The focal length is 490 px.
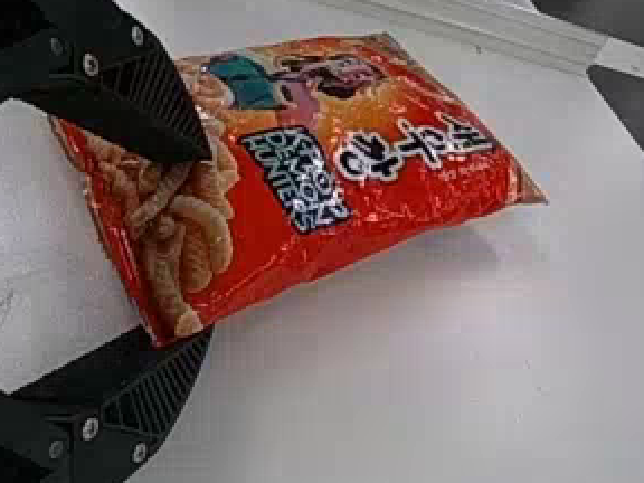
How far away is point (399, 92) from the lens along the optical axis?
0.251 metres

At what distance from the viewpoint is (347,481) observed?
0.174m

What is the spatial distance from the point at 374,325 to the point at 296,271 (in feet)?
0.185

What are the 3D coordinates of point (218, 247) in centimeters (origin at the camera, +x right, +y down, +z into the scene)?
(-3.6, 0.2, 17.3)

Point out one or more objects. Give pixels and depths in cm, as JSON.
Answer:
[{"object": "bag", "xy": [336, 166], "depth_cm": 20.7}]

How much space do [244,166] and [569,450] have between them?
0.184 m

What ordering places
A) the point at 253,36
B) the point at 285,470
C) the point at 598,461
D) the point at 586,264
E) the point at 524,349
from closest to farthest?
the point at 285,470
the point at 598,461
the point at 524,349
the point at 586,264
the point at 253,36

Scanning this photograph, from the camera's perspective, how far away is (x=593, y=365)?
0.237m

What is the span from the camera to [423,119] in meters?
0.241

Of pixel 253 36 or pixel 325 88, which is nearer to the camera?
pixel 325 88

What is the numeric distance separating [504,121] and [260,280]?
288 millimetres

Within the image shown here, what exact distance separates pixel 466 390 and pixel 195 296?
0.124 metres

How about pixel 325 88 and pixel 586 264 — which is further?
pixel 586 264

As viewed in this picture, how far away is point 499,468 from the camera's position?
0.623 ft

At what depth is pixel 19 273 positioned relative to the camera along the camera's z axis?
0.650 ft

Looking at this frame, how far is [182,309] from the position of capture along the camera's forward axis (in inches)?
6.48

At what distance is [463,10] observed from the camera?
450mm

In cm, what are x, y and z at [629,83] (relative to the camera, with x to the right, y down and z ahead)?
(183.0, -94.3, 271.0)
